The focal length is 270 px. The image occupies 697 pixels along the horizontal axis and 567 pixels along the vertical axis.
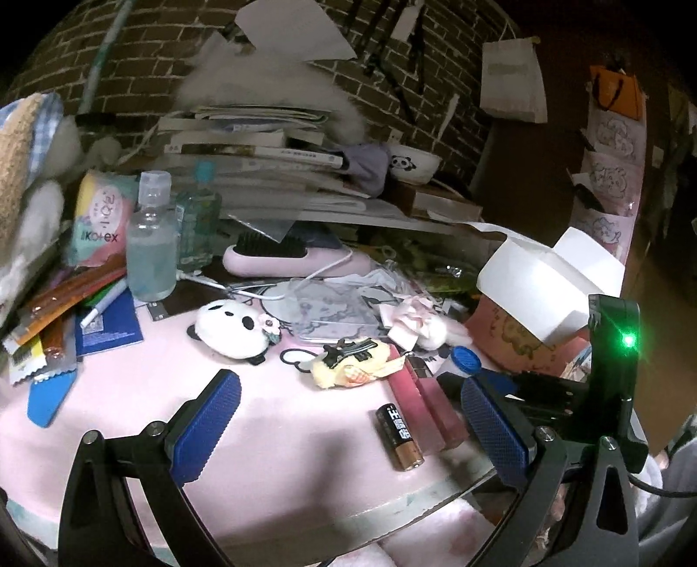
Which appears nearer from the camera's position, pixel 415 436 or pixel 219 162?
pixel 415 436

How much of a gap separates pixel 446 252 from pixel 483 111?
584 millimetres

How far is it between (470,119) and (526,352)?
82.0cm

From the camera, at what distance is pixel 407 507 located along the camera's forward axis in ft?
0.38

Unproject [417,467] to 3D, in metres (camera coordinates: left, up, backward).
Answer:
(-0.045, -0.110, -0.144)

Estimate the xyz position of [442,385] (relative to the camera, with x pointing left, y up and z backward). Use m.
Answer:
(-0.075, -0.070, -0.197)

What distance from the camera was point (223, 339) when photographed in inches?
6.23

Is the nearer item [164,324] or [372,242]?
[164,324]

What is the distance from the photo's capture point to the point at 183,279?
0.23 m

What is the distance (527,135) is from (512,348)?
74.1cm

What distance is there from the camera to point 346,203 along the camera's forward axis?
34.3cm

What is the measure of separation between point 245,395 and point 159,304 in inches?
4.53

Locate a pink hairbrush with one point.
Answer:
(279, 261)

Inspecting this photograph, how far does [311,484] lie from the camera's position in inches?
4.62

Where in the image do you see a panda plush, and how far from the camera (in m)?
(230, 327), 0.162 m

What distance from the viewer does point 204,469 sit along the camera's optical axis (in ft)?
0.33

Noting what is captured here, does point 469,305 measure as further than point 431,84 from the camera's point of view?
No

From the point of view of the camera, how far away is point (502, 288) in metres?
0.24

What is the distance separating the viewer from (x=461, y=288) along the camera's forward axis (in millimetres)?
399

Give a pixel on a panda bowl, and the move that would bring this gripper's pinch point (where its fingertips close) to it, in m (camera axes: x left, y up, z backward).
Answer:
(412, 163), offset (-0.106, 0.255, -0.265)
